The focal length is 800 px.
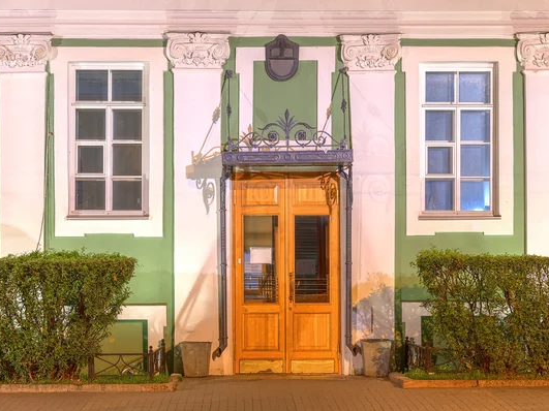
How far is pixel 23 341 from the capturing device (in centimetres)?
979

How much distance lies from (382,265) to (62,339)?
4494 mm

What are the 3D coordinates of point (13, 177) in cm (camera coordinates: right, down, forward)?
(-370, -40, 1142)

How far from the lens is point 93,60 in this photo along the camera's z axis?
11.5m

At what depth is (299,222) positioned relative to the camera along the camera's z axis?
11575 millimetres

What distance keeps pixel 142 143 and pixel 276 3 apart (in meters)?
2.81

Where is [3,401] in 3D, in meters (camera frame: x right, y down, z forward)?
(-3.17, 2.30, 9.41)

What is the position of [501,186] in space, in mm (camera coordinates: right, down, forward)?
(3301, -278, 11586)

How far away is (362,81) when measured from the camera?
1149cm

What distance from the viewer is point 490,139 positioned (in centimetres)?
1180

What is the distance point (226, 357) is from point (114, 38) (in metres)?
4.85

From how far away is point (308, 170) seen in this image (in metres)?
11.5

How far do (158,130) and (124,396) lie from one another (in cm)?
383

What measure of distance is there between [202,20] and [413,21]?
3038 millimetres

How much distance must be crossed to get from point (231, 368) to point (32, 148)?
4.22 m

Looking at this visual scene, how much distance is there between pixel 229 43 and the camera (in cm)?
1151

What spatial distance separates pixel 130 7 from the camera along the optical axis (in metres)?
11.5

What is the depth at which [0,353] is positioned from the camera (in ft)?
32.4
